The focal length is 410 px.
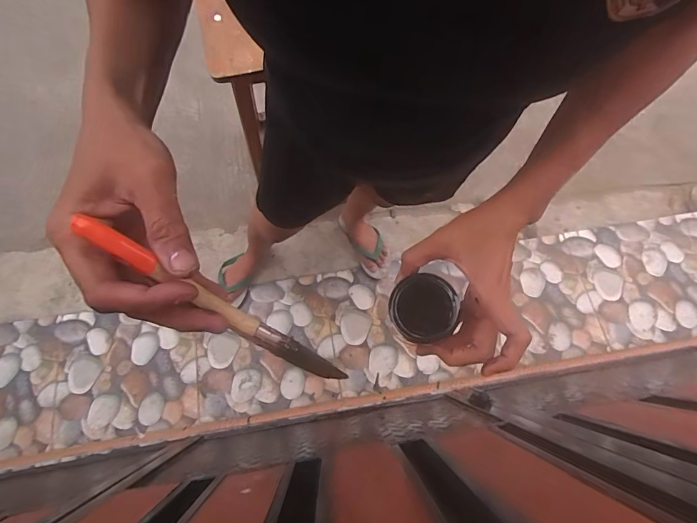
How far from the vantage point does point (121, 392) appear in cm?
116.8

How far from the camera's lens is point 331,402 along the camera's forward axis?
1148mm

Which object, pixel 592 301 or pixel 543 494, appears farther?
pixel 592 301

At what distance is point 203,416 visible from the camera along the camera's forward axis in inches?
44.77

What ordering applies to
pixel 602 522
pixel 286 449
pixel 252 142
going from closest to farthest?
1. pixel 602 522
2. pixel 252 142
3. pixel 286 449

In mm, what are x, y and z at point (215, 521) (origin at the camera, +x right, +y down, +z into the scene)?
(-154, 300, 470)

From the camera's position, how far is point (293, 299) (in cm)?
127.2

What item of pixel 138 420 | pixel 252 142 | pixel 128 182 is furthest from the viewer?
pixel 138 420

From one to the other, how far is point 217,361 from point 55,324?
532mm

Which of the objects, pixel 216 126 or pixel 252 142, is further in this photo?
pixel 216 126

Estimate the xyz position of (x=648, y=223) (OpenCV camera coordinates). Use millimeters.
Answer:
(1006, -126, 1371)

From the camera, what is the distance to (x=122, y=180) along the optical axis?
207 millimetres

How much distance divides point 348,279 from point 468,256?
983mm

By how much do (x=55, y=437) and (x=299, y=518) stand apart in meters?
1.04

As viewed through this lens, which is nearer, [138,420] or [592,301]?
[138,420]

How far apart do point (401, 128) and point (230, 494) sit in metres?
0.52

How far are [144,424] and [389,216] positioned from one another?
0.96m

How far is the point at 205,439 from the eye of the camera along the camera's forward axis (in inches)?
41.91

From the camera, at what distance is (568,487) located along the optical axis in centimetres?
56.6

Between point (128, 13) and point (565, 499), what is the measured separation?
721mm

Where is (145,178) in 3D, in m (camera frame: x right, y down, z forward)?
(-0.103, -0.042, 0.206)

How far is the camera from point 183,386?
1.18 m

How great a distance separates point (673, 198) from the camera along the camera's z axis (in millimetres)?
1426
